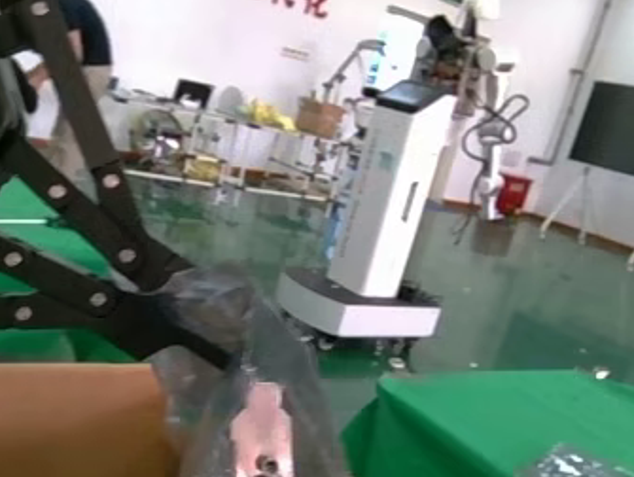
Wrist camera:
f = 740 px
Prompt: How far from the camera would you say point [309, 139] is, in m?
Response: 6.039 metres

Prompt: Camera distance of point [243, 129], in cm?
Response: 581.4 centimetres

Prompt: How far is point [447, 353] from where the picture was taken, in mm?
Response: 3671 millimetres

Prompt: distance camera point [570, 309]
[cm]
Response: 509.6 centimetres

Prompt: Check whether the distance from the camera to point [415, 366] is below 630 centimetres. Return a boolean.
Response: true

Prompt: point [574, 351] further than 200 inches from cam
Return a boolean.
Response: false

